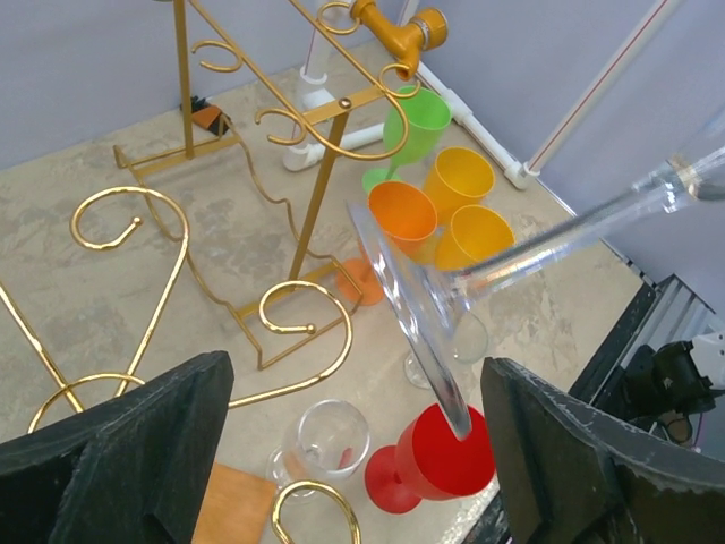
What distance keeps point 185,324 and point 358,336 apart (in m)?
0.213

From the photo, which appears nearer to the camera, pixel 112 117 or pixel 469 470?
pixel 469 470

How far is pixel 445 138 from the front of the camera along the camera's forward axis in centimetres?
88.7

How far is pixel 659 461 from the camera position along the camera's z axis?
71mm

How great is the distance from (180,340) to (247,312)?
0.083 m

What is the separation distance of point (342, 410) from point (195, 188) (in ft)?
1.375

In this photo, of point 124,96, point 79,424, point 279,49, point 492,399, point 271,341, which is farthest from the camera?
point 279,49

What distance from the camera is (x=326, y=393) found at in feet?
1.914

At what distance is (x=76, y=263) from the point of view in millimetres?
576

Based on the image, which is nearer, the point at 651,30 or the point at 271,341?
the point at 271,341

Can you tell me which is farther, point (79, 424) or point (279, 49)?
point (279, 49)

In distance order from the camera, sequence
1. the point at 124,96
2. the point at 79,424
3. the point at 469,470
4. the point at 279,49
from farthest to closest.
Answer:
the point at 279,49, the point at 124,96, the point at 469,470, the point at 79,424

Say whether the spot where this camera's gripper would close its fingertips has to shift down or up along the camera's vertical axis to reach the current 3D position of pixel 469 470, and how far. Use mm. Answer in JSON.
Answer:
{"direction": "down", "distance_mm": 147}

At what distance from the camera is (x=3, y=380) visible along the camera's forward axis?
49.4 cm

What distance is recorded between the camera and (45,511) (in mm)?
69

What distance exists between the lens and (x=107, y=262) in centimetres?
58.8

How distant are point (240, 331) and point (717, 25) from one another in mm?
752

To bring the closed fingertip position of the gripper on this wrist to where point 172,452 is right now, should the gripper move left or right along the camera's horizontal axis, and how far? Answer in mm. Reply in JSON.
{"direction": "left", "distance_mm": 40}

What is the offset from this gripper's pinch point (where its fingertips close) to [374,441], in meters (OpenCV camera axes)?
(0.017, 0.174, 0.422)

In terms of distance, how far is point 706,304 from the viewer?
2.798 ft

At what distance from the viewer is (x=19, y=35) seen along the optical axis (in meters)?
0.517

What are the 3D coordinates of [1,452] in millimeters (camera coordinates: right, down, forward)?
(-57, 29, 78)

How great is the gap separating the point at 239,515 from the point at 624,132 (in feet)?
2.634

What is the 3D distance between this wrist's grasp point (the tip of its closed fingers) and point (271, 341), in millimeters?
464

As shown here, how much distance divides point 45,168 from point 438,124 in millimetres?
516

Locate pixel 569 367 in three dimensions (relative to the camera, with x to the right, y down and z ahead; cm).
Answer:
(30.7, 14.2, 70.8)

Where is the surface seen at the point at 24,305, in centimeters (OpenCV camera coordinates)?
(-36.8, 3.6, 53.5)
